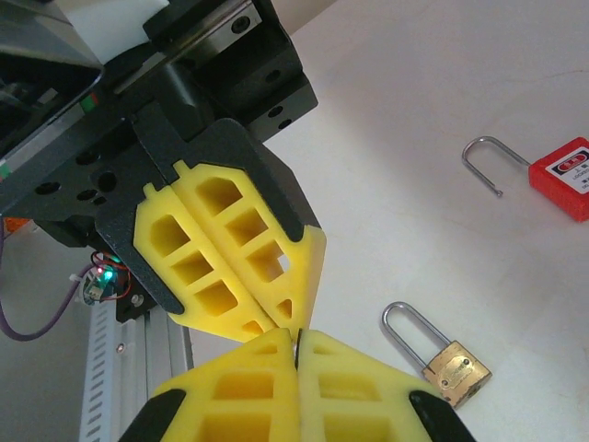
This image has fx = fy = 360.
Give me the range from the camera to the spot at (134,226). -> 10.3 cm
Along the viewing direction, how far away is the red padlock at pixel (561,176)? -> 23.1 cm
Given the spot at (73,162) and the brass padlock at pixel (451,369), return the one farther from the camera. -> the brass padlock at pixel (451,369)
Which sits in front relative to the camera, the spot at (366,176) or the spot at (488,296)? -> the spot at (488,296)
